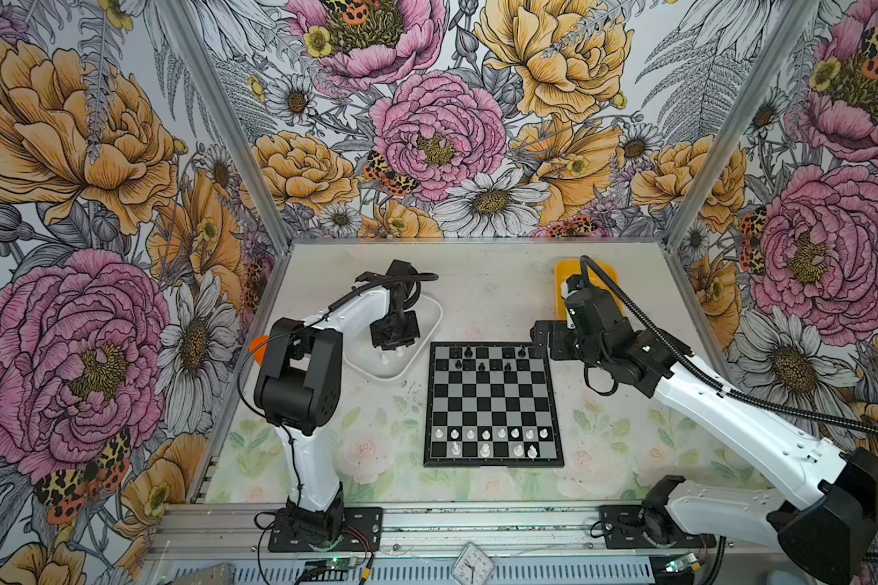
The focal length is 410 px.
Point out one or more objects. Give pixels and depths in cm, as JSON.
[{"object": "aluminium front rail", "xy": [543, 529], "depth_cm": 76.6}, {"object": "black and silver chessboard", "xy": [500, 409], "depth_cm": 89.3}]
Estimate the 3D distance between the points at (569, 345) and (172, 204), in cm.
80.1
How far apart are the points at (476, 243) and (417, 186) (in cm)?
26.3
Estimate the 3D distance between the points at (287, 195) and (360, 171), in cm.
23.4
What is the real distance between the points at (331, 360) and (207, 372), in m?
0.57
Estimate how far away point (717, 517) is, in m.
0.56
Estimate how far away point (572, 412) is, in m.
0.90
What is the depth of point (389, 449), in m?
0.85
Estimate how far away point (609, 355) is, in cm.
57.1
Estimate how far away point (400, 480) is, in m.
0.81
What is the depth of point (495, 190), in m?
1.15
